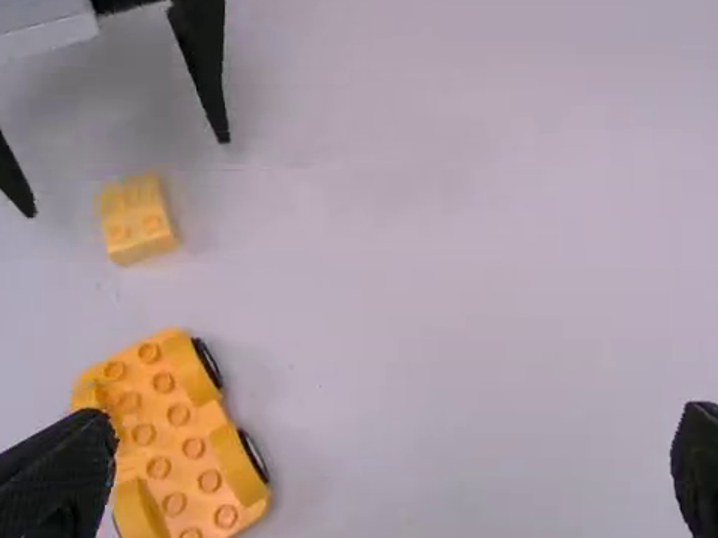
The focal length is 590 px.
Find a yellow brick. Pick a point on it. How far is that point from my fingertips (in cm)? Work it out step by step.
Where the fingertips would meet: at (398, 439), depth ~ 9.5 cm
Yellow brick: at (138, 228), depth ~ 29.9 cm
Forward = object depth - fingertip depth = 29.9 - 9.5 = 20.4 cm
Right of the fingertips ~ -13.1 cm
Down from the fingertips ~ -3.3 cm
Distance = sqrt(forward**2 + right**2 + down**2) = sqrt(20.4**2 + (-13.1)**2 + (-3.3)**2) = 24.5 cm
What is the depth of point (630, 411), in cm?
29.7
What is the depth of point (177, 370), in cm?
25.8
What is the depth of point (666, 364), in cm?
30.9
